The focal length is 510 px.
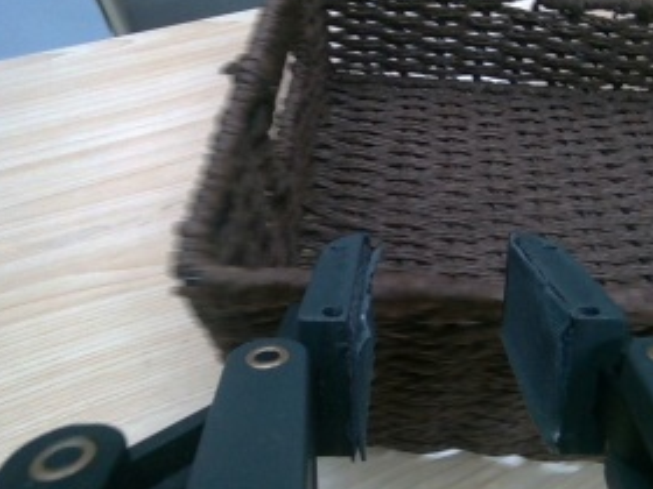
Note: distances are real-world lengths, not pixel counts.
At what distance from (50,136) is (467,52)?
284 millimetres

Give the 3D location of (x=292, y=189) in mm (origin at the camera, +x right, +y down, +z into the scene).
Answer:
(-16, -27, 252)

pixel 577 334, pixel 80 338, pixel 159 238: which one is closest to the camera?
pixel 577 334

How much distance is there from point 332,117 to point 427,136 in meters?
0.062

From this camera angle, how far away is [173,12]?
1.644 metres

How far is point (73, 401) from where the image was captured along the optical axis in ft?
0.792

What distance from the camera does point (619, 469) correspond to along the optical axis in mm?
65

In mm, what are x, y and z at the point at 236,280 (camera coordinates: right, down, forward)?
(-20, 8, 116)

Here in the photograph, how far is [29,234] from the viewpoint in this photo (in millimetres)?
308

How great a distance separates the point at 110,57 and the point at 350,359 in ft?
1.370

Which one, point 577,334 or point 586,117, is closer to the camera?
point 577,334

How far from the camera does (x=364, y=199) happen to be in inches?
11.10

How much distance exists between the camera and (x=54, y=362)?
10.04 inches

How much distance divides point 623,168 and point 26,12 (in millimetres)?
1492

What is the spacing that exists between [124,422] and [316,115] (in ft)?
0.623

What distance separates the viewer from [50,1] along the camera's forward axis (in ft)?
4.347

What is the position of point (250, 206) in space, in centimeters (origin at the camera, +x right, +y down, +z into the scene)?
(-2.7, -1.4, 18.7)

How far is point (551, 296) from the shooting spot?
7.5 centimetres

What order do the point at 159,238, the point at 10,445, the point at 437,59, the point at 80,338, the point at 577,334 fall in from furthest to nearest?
the point at 437,59 > the point at 159,238 > the point at 80,338 > the point at 10,445 > the point at 577,334

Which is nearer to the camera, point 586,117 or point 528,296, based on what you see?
point 528,296

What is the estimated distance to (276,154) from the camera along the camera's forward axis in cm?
22.2

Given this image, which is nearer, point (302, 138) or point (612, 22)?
point (302, 138)

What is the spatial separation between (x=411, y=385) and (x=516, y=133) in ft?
0.678
